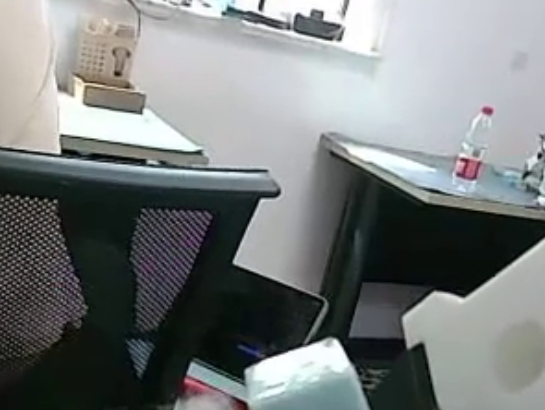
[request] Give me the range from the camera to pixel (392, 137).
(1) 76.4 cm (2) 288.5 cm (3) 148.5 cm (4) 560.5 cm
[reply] (2) 288.5 cm
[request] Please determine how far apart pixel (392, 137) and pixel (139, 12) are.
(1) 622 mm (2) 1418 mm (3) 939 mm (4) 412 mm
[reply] (3) 939 mm
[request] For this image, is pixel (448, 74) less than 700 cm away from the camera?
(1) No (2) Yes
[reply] (2) Yes
